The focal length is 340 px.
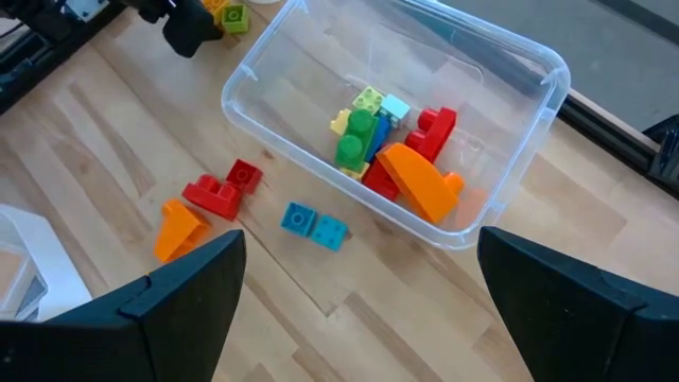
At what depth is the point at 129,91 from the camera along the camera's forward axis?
0.509 meters

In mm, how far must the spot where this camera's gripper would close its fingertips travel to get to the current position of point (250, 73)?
262

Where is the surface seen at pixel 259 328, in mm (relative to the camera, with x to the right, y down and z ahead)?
(-89, 157, 395)

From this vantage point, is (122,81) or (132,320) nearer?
(132,320)

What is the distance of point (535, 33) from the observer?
1421 mm

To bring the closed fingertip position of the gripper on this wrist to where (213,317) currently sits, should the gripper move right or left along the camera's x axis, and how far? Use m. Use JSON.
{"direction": "left", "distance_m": 0.041}

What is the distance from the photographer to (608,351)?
63mm

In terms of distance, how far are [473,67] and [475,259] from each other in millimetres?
245

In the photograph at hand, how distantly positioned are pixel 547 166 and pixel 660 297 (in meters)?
0.388

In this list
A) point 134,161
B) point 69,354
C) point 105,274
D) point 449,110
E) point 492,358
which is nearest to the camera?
point 69,354

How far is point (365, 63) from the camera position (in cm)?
46.8

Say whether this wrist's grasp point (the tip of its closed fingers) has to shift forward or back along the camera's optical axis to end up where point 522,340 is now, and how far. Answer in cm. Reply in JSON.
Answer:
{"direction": "back", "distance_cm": 2.2}

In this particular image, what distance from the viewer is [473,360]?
357 millimetres

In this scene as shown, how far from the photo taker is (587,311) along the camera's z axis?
0.220ft

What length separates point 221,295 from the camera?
0.087 m

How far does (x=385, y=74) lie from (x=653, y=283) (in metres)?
0.377

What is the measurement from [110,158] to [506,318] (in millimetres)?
539

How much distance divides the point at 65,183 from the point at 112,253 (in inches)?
5.35

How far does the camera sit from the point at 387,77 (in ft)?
1.502

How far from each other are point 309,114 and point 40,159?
15.78 inches

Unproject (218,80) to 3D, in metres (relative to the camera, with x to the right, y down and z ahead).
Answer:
(-0.171, -0.159, 0.493)

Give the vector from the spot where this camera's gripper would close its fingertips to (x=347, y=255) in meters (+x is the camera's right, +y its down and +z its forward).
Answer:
(0.001, 0.056, 0.294)

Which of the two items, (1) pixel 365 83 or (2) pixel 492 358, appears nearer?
(2) pixel 492 358

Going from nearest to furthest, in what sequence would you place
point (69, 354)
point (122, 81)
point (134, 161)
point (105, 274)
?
point (69, 354)
point (105, 274)
point (134, 161)
point (122, 81)

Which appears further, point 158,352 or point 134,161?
point 134,161

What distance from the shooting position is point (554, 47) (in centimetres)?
139.2

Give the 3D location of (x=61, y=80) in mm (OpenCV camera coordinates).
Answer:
(-432, -174, 535)
